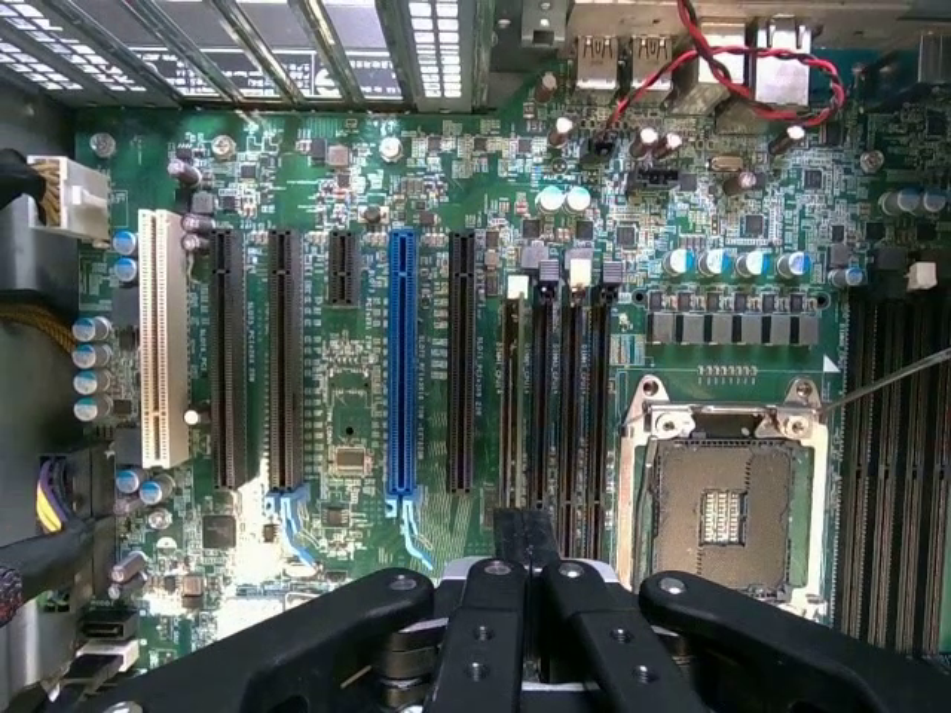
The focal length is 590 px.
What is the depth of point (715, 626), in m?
0.093
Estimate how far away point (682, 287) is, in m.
0.211
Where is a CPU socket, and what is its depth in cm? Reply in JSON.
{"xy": [728, 514], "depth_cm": 21.4}
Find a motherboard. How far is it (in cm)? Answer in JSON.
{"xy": [357, 180], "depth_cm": 20.7}
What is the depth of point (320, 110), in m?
0.208
